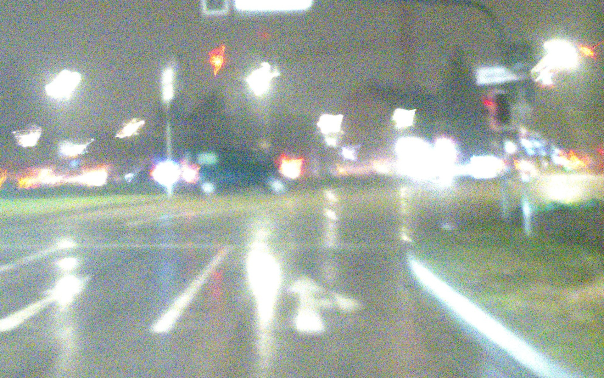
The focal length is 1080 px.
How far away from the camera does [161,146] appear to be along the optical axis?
5087 centimetres

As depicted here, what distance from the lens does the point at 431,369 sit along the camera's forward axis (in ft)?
27.4

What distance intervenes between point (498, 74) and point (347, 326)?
54.5ft

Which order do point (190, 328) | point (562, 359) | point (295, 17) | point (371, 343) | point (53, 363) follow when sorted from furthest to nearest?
point (295, 17), point (190, 328), point (371, 343), point (53, 363), point (562, 359)

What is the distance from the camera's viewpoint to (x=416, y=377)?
318 inches

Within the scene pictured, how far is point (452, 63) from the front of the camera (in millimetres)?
26291

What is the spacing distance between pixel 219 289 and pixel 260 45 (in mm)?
13232

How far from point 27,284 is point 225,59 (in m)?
12.9

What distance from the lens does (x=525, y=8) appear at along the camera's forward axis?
84.1 ft

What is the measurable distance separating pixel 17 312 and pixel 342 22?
1615 centimetres

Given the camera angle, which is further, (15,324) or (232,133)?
(232,133)

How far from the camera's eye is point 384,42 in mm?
26214

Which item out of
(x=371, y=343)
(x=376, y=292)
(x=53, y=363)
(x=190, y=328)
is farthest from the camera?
(x=376, y=292)

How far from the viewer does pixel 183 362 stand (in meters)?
8.55

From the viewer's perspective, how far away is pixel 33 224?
27879 mm

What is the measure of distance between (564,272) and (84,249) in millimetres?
9485

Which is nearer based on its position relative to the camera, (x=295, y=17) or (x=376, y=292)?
(x=376, y=292)

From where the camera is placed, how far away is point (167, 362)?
8.64m

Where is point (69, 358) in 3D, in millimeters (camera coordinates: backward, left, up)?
(-8813, 1880, -1406)

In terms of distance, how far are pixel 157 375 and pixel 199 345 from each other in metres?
1.37

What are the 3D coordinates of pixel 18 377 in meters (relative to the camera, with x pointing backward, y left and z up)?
(-8.01, 2.09, -1.42)

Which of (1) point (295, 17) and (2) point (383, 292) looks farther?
(1) point (295, 17)

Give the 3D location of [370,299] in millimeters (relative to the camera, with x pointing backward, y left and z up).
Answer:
(-12569, -819, -1326)
